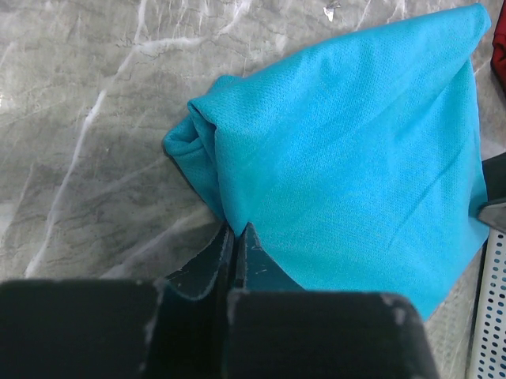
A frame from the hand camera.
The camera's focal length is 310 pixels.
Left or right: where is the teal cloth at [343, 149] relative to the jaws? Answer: right
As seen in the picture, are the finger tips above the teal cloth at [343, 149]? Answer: no
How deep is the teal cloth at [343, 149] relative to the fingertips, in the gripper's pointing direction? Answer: roughly 45 millimetres
